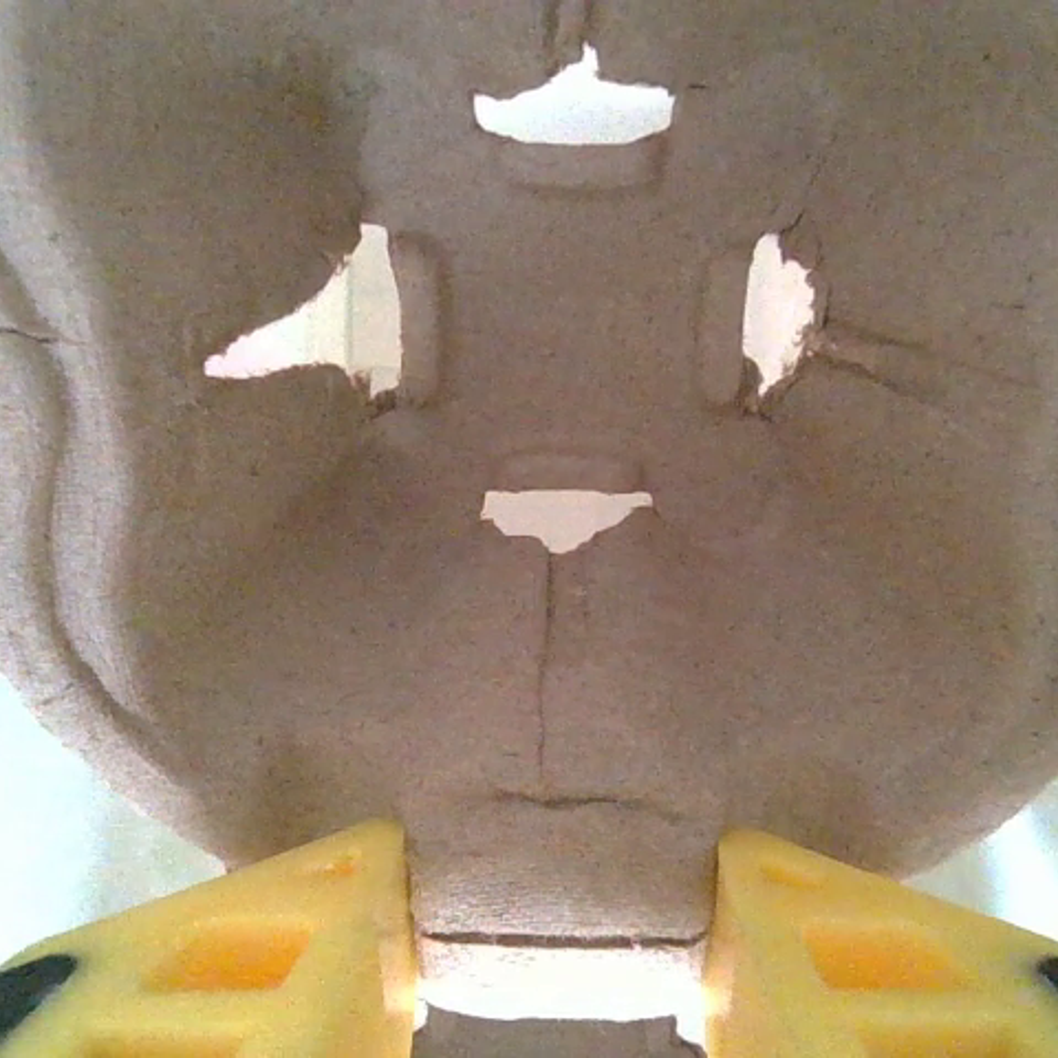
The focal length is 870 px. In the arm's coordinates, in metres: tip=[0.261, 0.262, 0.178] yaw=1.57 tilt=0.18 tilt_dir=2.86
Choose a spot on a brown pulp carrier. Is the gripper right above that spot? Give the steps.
Brown pulp carrier: pixel (556, 441)
Spot straight below the gripper: (560, 871)
Error right in the image ≈ 0.000 m
Error up in the image ≈ 0.043 m
Image right, in the arm's axes = (cos(yaw), sin(yaw)) = (cos(1.57), sin(1.57)) = (0.001, 1.000)
Image up, in the arm's axes = (-sin(yaw), cos(yaw)) = (-1.000, 0.001)
Move = error right × image right + error up × image up = 0.000 × (0.001, 1.000) + 0.043 × (-1.000, 0.001) = (-0.043, 0.000) m
Goal = tip + move = (0.261, 0.262) + (-0.043, 0.000) = (0.218, 0.262) m
Distance to move = √((-0.043)² + 0.000²) = 0.043 m
Lined up (within 0.02 m)? 0.043 ≥ 0.02, so no
